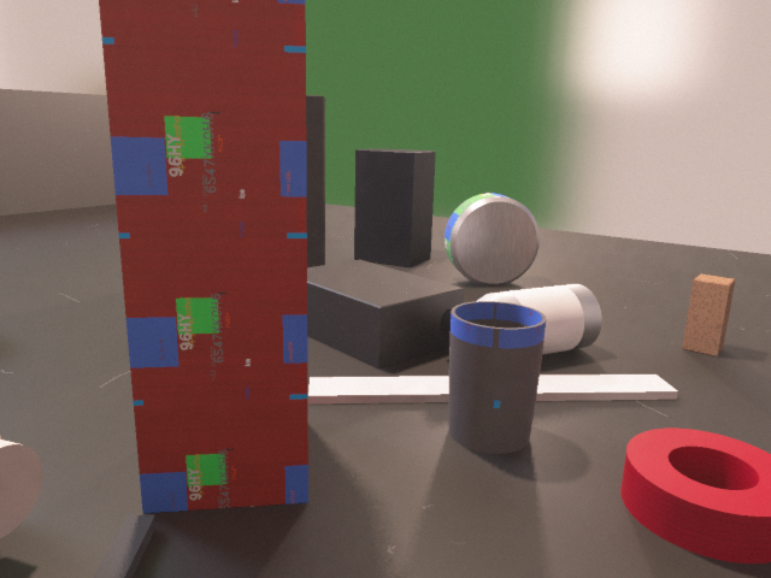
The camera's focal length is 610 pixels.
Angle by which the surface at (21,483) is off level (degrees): 90°
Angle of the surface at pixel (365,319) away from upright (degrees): 0°
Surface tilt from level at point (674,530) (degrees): 90°
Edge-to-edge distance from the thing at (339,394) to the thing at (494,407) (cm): 1.5 centimeters
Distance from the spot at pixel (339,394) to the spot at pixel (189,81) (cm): 18.5 centimeters
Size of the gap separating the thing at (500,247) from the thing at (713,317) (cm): 16.4 centimeters
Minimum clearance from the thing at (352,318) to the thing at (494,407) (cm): 7.3 centimeters
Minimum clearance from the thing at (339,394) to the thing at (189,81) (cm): 1.7 centimeters
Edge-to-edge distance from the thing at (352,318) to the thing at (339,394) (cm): 2.2 centimeters
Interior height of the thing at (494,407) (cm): 5.8 centimeters
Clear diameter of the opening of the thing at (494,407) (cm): 4.0 centimeters
